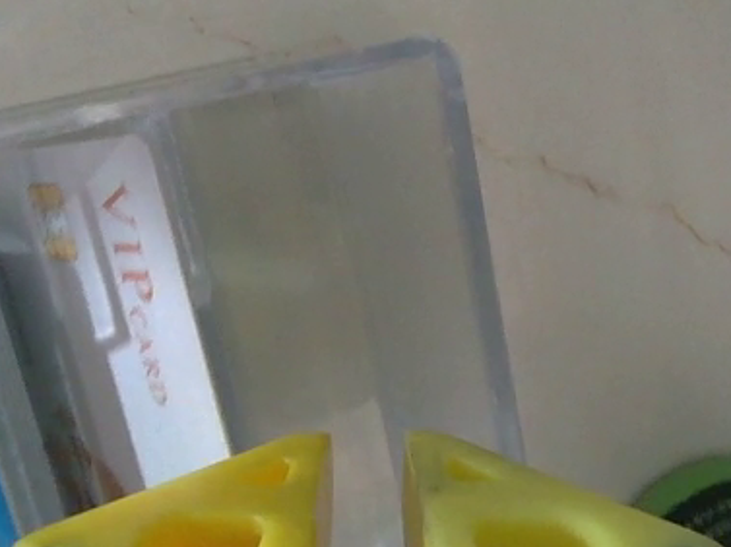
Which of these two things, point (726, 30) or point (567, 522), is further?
point (726, 30)

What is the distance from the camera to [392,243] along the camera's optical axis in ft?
0.490

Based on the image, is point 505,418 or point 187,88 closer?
point 187,88

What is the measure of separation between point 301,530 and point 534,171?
9.6cm

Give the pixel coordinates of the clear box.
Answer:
[326, 220]

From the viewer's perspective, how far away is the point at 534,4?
13.8cm

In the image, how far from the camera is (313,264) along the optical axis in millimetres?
150

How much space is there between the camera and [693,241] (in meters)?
0.153

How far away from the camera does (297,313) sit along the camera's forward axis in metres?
0.152

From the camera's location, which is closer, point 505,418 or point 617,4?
point 617,4

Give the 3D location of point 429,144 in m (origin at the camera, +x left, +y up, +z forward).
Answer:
(-0.012, 0.025, 0.144)

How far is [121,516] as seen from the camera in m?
0.072

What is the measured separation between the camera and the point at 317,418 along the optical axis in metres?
0.158

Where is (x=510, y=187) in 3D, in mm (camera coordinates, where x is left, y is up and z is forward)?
(-28, 17, 148)

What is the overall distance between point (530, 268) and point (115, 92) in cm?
8.7

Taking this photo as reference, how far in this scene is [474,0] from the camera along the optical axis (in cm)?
13.7

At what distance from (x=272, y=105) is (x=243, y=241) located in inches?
1.05
